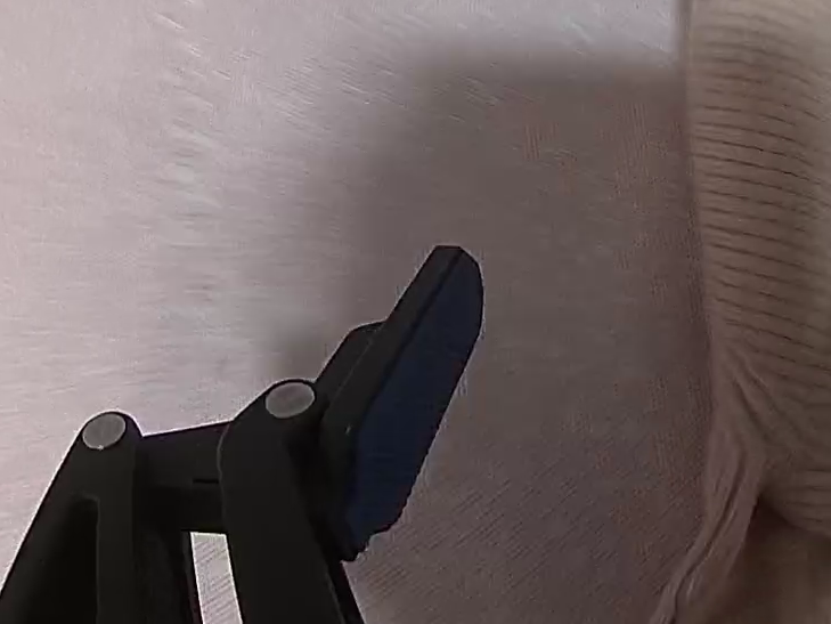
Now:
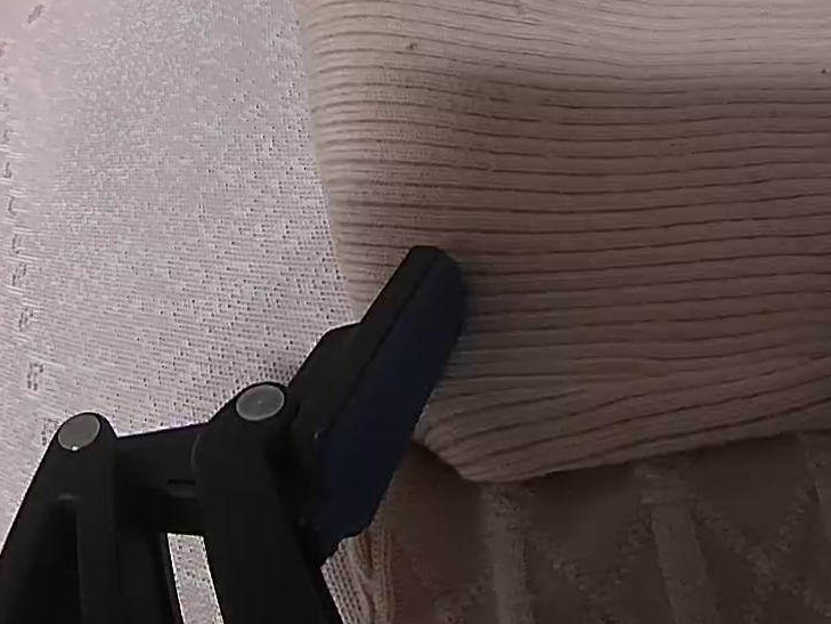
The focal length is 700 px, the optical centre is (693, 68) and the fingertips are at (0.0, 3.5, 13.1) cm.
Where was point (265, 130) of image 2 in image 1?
[559, 124]
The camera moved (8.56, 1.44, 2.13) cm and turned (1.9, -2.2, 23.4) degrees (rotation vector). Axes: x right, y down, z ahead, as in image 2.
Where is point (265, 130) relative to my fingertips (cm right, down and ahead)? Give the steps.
In image 1: (559, 124)
Lens distortion: too large to triangulate
Depth by eye: about 14.7 cm
Right of the camera: about -10.4 cm
Down from the camera: about 1.5 cm
Offset = (right, down, depth) - fingertips = (-10.4, 1.5, 14.7) - (0.0, 3.5, 13.1) = (-10.4, -2.0, 1.6) cm
Between the fingers? no
